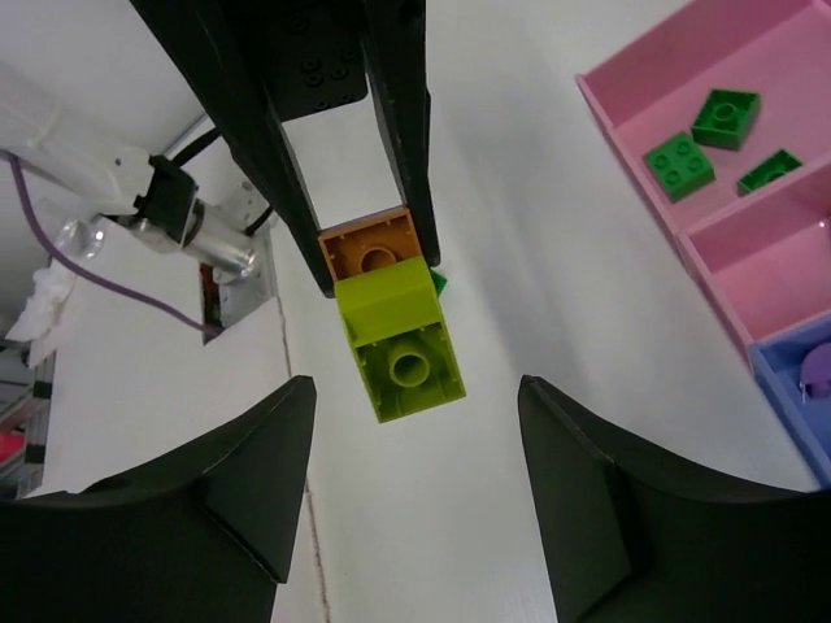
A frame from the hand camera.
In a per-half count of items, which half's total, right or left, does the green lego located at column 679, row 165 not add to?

left

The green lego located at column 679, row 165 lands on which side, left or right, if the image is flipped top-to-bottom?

right

